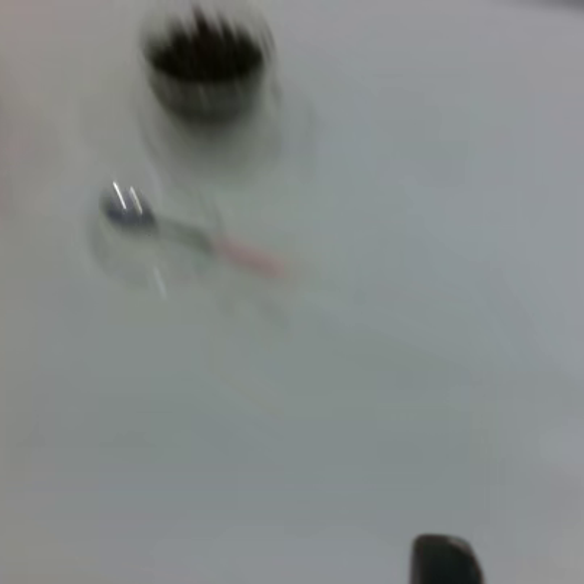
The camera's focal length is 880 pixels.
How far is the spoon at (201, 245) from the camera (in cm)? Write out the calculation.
Real size ≈ 12.1 cm
Endpoints: (103, 195), (259, 275)
Apparent size = √((259 − 103)² + (275 − 195)²) = 175 px
Distance = focal length × real size ÷ apparent size = 880 × 12.1 ÷ 175 = 60.8 cm
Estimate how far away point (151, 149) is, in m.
0.621
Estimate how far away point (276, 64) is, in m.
0.675
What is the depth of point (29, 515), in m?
0.488
